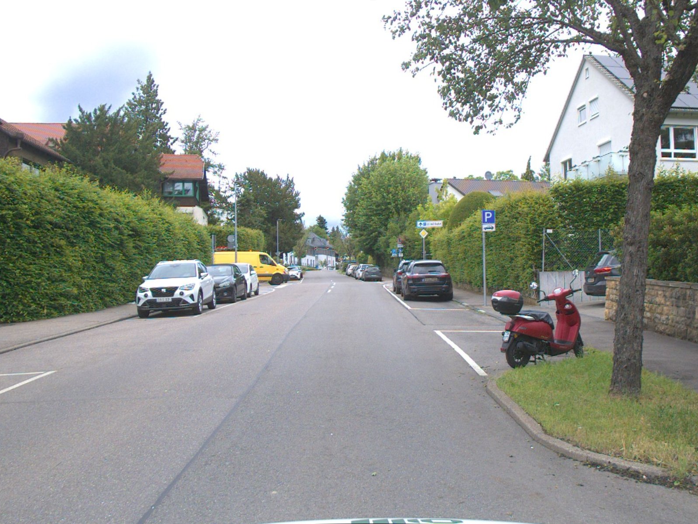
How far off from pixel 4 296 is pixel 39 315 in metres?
1.13

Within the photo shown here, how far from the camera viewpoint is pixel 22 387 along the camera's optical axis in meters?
9.12

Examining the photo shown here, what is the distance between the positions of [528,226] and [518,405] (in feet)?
50.0

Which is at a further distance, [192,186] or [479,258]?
[192,186]

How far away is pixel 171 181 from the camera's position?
67.6 metres

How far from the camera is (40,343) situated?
46.5 ft

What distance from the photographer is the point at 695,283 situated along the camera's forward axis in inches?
465

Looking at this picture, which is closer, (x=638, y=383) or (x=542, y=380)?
(x=638, y=383)

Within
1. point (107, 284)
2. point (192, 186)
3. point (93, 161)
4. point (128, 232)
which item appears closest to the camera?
point (107, 284)

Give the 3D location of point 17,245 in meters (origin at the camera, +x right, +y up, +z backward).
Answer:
(-8.50, 0.41, -18.34)

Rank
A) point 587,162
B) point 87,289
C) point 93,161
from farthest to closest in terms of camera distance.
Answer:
point 93,161 → point 587,162 → point 87,289

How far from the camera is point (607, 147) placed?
39.3m

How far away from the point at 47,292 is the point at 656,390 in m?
16.4

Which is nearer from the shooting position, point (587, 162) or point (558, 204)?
point (558, 204)

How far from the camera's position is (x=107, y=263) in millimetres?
23506

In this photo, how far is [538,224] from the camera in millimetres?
21785

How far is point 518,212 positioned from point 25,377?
55.6 feet

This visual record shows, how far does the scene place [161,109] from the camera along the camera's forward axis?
263 feet

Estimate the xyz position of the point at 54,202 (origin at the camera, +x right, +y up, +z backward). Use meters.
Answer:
(-8.45, 1.63, -20.48)

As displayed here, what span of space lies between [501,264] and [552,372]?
17218mm

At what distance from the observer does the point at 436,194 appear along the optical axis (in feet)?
261

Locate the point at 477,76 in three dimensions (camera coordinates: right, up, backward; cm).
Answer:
(170, 233, -922)

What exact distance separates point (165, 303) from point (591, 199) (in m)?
13.5
